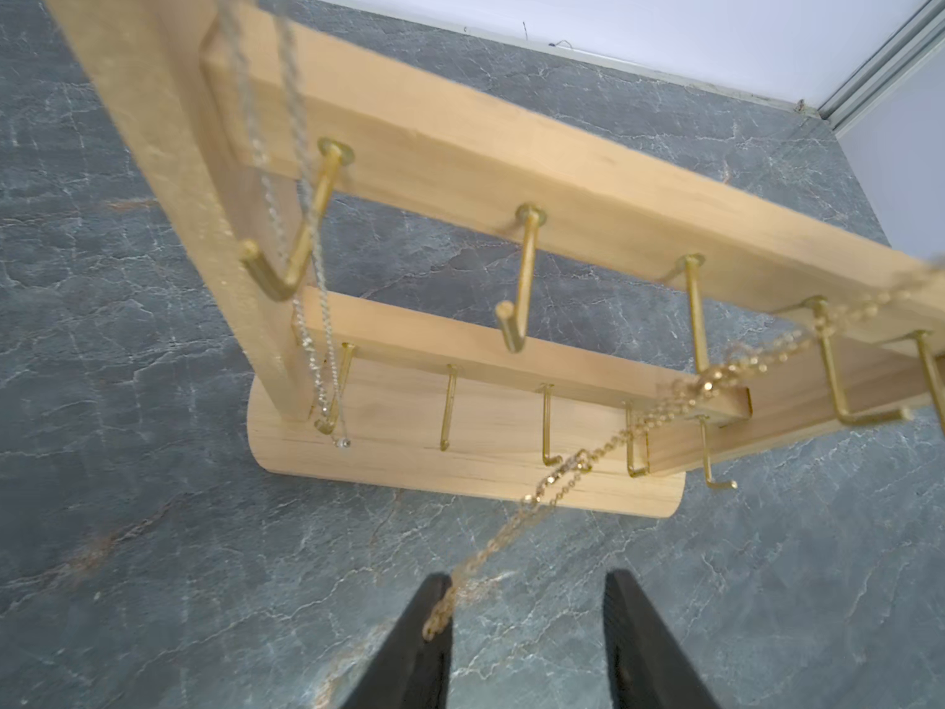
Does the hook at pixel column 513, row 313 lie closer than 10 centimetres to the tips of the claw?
Yes.

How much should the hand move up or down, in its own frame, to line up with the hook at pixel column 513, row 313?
Up: 6.1 centimetres.

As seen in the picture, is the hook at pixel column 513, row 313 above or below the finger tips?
Above.

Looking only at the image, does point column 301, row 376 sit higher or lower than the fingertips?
Higher.

